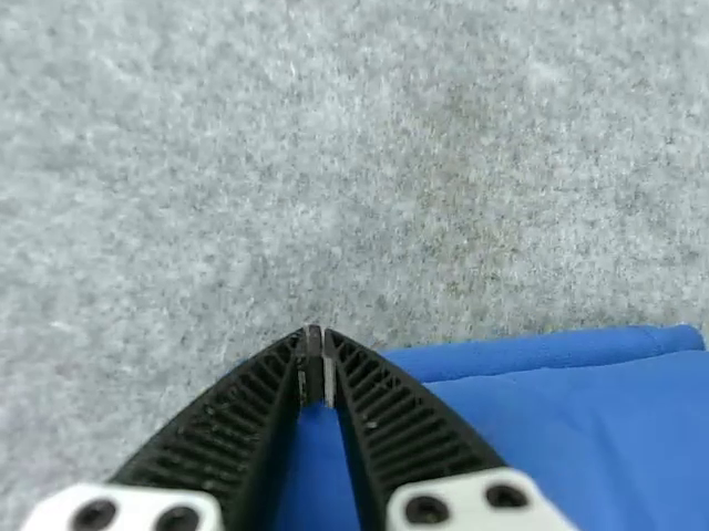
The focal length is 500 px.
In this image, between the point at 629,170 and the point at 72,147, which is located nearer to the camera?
the point at 72,147

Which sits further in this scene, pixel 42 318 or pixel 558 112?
pixel 558 112

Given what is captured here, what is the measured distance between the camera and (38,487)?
0.388 ft

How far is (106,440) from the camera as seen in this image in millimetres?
123

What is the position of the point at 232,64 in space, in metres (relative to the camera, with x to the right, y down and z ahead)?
(-0.030, -0.054, 0.141)

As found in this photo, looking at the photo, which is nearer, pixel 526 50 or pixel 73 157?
pixel 73 157

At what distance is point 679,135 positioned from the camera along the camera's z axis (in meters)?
0.180

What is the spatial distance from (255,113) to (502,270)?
8.8cm

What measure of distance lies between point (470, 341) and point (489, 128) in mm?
68

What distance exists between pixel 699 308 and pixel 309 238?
0.456ft

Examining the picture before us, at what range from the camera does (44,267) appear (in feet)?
0.406

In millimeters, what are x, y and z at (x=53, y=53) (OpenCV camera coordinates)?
(-74, -53, 129)

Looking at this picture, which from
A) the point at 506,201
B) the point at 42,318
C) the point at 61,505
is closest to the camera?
the point at 61,505

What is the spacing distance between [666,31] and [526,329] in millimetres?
124

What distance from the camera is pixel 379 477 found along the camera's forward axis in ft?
0.268

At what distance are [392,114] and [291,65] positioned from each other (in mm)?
33

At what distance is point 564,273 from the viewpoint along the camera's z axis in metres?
0.162

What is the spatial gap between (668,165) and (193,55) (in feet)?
0.531

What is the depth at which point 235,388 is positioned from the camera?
0.105 metres

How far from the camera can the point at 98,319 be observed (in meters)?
0.125

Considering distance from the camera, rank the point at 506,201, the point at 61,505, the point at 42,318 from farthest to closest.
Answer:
1. the point at 506,201
2. the point at 42,318
3. the point at 61,505

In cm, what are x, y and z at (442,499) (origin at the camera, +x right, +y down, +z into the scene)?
(1.5, 3.5, 7.3)

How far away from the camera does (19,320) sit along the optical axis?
0.121 m
